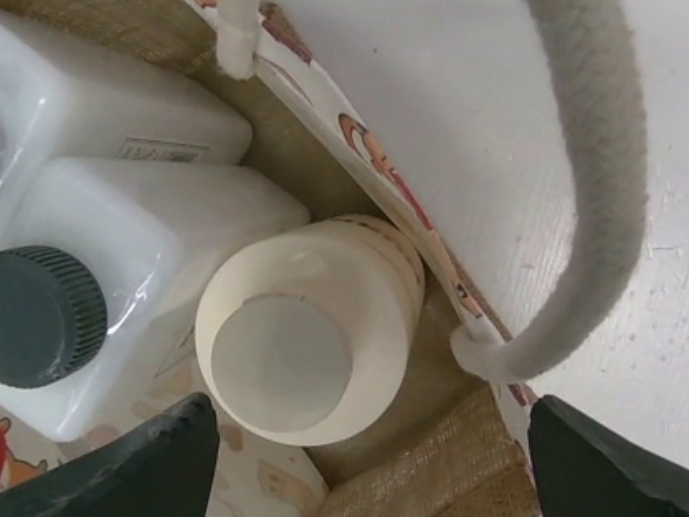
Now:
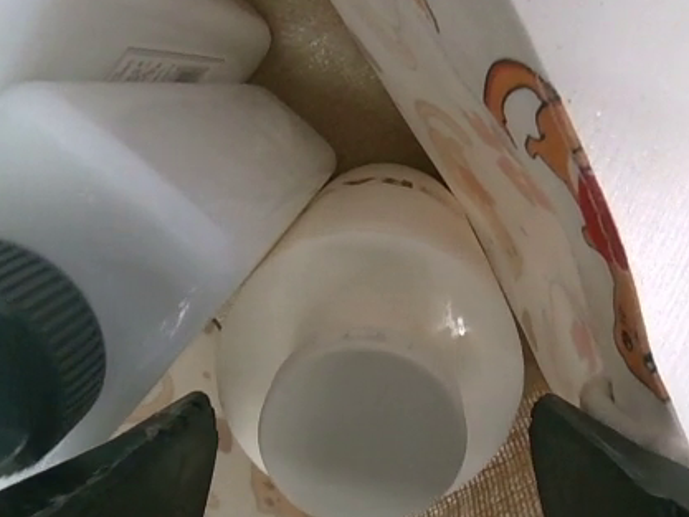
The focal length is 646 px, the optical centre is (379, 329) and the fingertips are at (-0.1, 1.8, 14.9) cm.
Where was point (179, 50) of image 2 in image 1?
[168, 140]
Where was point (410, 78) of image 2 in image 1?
[329, 144]
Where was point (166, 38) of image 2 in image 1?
[156, 132]
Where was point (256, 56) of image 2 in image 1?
[241, 146]
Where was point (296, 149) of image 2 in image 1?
[264, 202]
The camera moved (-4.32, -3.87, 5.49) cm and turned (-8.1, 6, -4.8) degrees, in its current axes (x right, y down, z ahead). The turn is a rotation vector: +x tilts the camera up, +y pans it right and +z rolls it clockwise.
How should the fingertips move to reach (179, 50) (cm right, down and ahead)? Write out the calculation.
Same point in image 1: (168, 140)
Lens distortion: small
Without the rotation = (168, 140) rotated by (8.1, -6, 4.8) degrees = (98, 3)
Disparity in x = 98 - 179 = -81 px
Pixels from centre = 98 - 379 = -281 px
Depth = (focal length · move right - pixels from centre · move ahead) / disparity = (646 · (-4.32) - (-281) · 5.49) / (-81) = (-2790.72 - (-1542.69)) / (-81) = -1248.03 / (-81) = 15.4 cm
Right of the camera = (x - centre x) · depth / focal length = (179 - 379) · 15.4 / 646 = -4.8 cm
Down from the camera = (y - centre y) · depth / focal length = (50 - 329) · 15.4 / 646 = -6.7 cm
Offset = (right, down, depth) - fingertips = (-4.8, -6.7, 15.4) - (-0.1, 1.8, 14.9) = (-4.7, -8.5, 0.5) cm
Is that point where the fingertips would close? no
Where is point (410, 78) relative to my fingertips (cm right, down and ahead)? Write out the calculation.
Same point in image 1: (329, 144)
Lens distortion: small
Without the rotation = (329, 144) rotated by (8.1, -6, 4.8) degrees = (276, 30)
Disparity in x = 276 - 410 = -134 px
Pixels from centre = 276 - 379 = -103 px
Depth = (focal length · move right - pixels from centre · move ahead) / disparity = (646 · (-4.32) - (-103) · 5.49) / (-134) = (-2790.72 - (-565.47)) / (-134) = -2225.25 / (-134) = 16.6 cm
Right of the camera = (x - centre x) · depth / focal length = (410 - 379) · 16.6 / 646 = 0.8 cm
Down from the camera = (y - centre y) · depth / focal length = (78 - 329) · 16.6 / 646 = -6.4 cm
Offset = (right, down, depth) - fingertips = (0.8, -6.4, 16.6) - (-0.1, 1.8, 14.9) = (0.9, -8.2, 1.7) cm
Is that point where the fingertips would close? no
